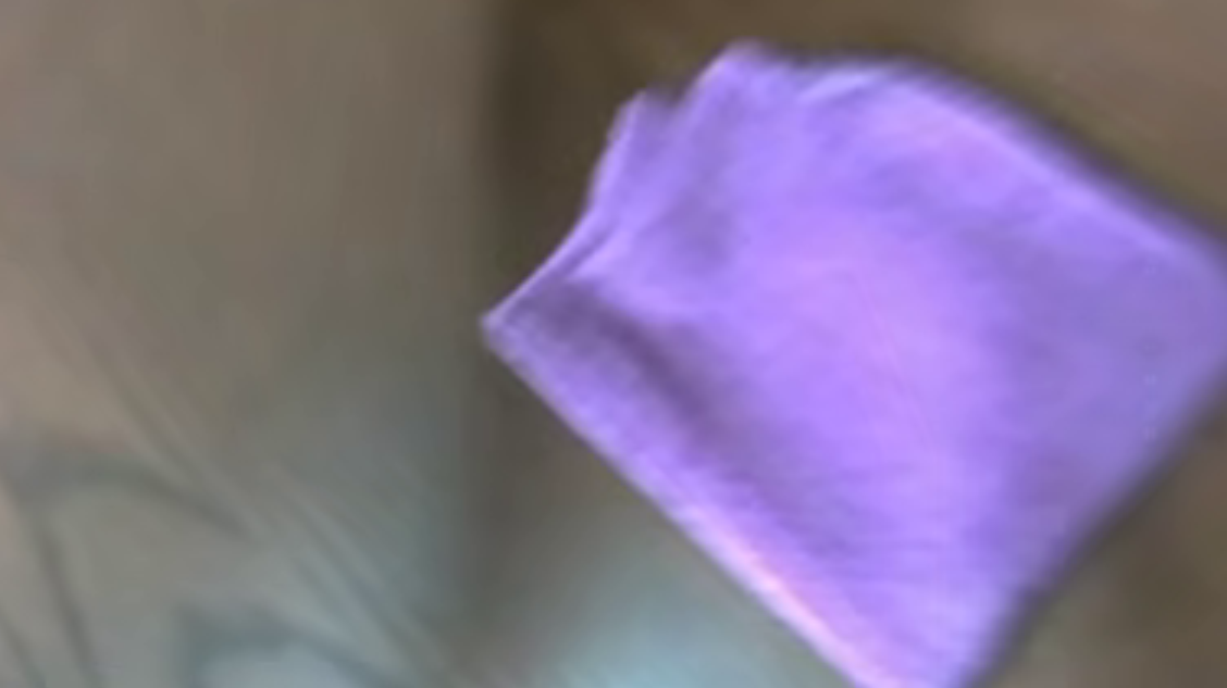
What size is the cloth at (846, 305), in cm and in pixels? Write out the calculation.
Actual size ~ 14.8 cm
Opposite edges: (624, 114), (1098, 523)
Size in the image = sqrt((1098 - 624)**2 + (523 - 114)**2) = 626 px
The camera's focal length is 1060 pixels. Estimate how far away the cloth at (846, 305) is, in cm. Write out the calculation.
Distance = focal length * actual size / size in the image = 1060 * 14.8 / 626 = 25.1 cm
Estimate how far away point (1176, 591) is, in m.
0.250
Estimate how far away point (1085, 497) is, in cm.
23.1
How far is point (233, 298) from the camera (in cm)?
34.5
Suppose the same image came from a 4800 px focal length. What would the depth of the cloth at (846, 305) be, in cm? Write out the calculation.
Distance = focal length * actual size / size in the image = 4800 * 14.8 / 626 = 113.5 cm
